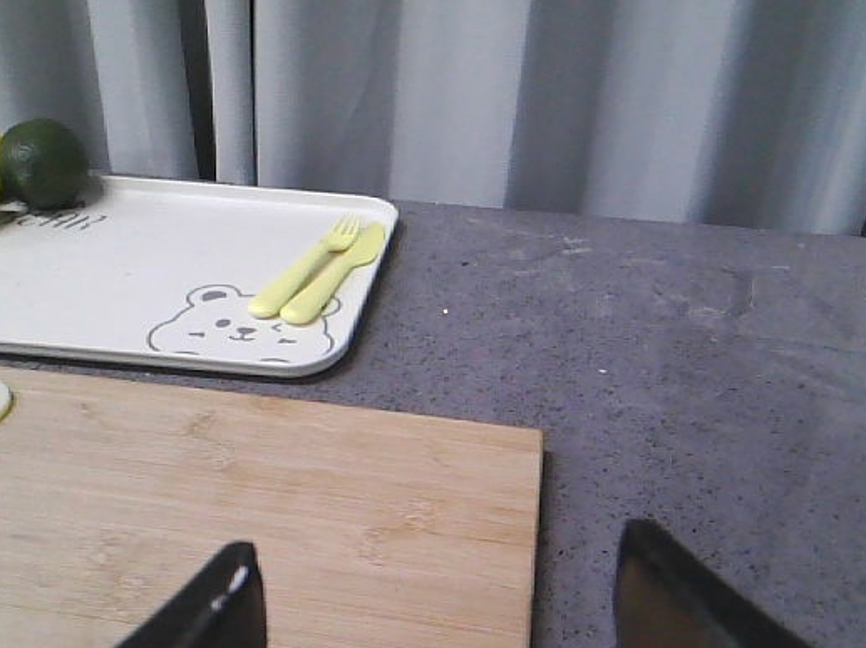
Question: A person stands in front of the camera, facing it. Which of their hands, left or right, is nearer to the cutting board at (51, 529)?
Answer: right

Question: If an object sitting exactly at the photo's centre swapped places with the cutting board at (51, 529), which way would the cutting board at (51, 529) move, left or right?
Answer: right

Question: If air were blown at the bear drawing from the outside inward toward the photo's middle, which way would the bear drawing be pushed, right or left?
Answer: right

